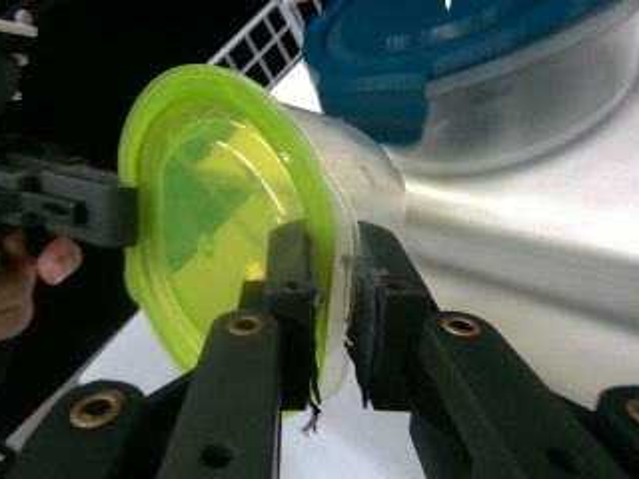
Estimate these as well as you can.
Where along the depth axis is the spot at (130,202), counting from the camera (inches)?
Answer: Looks like 6.2 inches.
Is the distance from the camera to the spot at (90,106) smaller than the distance from the camera to the spot at (618,262)? True or false?
Answer: false
Tell me which of the spot at (472,102) and the spot at (164,422) is more distant from the lens.
Answer: I'd go with the spot at (472,102).
depth from camera for the spot at (122,342)
I need it in inches.
Answer: It's about 22.0 inches away.
I want to know how far the spot at (588,202) is from the camera. I need it in inches.
Answer: I'd say 6.5 inches.
